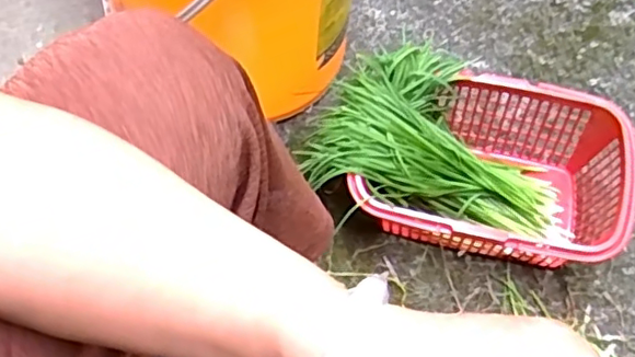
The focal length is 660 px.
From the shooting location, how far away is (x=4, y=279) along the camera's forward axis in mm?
244

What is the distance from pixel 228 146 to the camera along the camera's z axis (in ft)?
1.109

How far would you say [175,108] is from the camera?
0.314 m

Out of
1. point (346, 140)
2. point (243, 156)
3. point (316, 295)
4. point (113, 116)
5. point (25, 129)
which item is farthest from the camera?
point (346, 140)

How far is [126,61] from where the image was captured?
0.314m

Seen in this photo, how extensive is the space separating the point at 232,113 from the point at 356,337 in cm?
15.5

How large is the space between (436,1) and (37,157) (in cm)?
77.4

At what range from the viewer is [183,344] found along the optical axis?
247mm

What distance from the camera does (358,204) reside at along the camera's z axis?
2.189 ft

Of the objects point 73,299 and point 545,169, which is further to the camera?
point 545,169

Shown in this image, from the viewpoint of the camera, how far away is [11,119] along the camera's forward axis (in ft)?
0.869

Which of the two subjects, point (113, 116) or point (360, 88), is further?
point (360, 88)

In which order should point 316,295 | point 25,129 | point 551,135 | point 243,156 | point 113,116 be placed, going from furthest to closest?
point 551,135, point 243,156, point 113,116, point 25,129, point 316,295

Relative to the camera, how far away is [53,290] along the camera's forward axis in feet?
0.801

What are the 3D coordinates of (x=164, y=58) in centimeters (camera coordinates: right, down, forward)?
(-7.4, -5.8, 31.9)

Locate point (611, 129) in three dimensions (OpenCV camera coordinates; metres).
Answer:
(0.315, -0.052, 0.707)

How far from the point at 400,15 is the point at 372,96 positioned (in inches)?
10.33

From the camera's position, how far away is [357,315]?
0.225 metres

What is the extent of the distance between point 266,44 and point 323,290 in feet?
1.653

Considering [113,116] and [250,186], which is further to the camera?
[250,186]

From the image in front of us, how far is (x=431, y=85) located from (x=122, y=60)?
477mm

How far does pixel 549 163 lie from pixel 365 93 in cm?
25.5

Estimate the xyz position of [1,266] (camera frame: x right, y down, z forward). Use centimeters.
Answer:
(-11.5, 3.2, 24.1)
